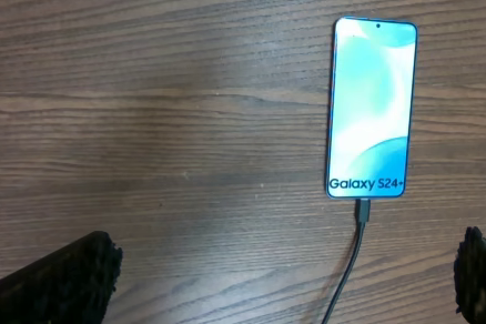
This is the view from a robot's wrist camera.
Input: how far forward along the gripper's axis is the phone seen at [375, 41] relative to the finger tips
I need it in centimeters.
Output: 24.1 cm more.
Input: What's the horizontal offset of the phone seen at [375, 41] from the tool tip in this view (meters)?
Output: 0.072 m to the right.
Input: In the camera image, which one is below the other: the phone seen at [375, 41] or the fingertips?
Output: In the camera image, the fingertips are below the phone seen at [375, 41].
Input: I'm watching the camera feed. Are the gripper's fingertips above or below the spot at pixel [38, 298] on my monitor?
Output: In the image, the gripper's fingertips are above the spot at pixel [38, 298].
